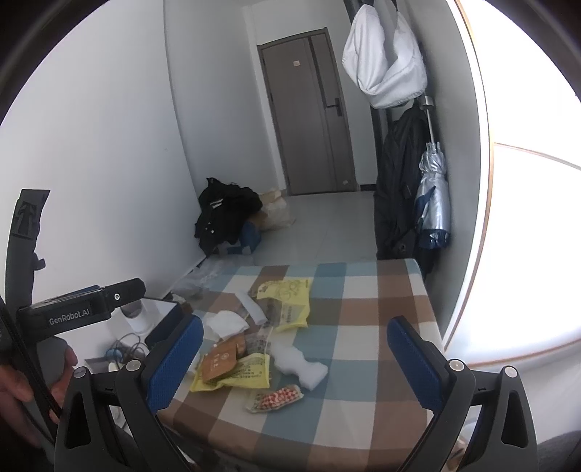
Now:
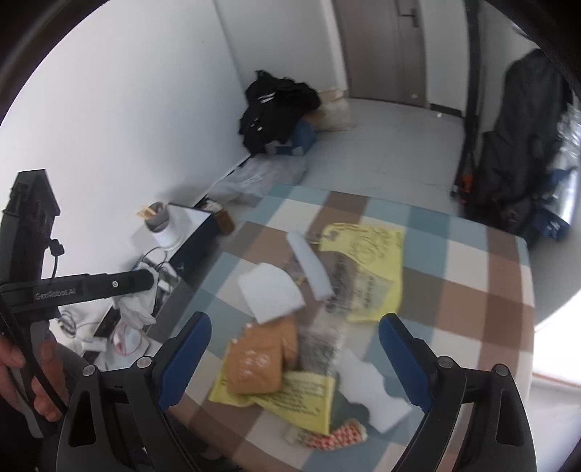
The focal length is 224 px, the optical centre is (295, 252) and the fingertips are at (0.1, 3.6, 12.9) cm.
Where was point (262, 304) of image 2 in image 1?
[223, 330]
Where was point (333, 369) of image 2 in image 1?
[268, 351]
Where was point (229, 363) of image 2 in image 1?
[203, 366]
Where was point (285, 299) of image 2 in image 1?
[237, 325]
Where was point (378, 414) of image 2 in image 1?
[305, 374]
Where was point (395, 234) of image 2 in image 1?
[305, 281]
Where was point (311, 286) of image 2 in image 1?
[253, 318]
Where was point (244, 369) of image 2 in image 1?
[213, 364]
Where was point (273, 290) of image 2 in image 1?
[229, 323]
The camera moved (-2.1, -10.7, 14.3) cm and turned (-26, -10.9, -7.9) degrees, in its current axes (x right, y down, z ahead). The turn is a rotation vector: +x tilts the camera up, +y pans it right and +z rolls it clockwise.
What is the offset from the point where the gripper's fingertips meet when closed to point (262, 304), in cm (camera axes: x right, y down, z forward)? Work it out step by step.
Same point in image 1: (223, 330)
Lens distortion: too large to triangulate
Estimated depth ~ 23.4 cm
Right of the camera ~ -3.5 cm
Down from the camera ~ 5.6 cm
Offset = (right, down, depth) - fingertips = (-3.5, 5.6, 23.4) - (0.1, 3.6, 12.9) = (-3.6, 2.0, 10.5) cm
Between the fingers? no
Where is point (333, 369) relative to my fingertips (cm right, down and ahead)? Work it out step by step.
Same point in image 1: (268, 351)
Lens distortion: large, but it has little effect on this depth
Corrected for the turn = (268, 351) rotated by (26, 10.9, 7.9) degrees = (306, 242)
Shift in y = 242 - 369 = -127 px
Pixels from centre = 242 - 252 = -10 px
Depth = (focal length * move down - pixels from centre * move ahead) / shift = (224 * (-10.7) - (-10) * 14.3) / (-127) = (-2396.8 - (-143)) / (-127) = -2253.8 / (-127) = 17.7 cm
Right of the camera ~ 3.4 cm
Down from the camera ~ 10.3 cm
Offset = (right, down, depth) - fingertips = (3.4, 10.3, 17.7) - (0.1, 3.6, 12.9) = (3.3, 6.7, 4.8) cm
Between the fingers? no
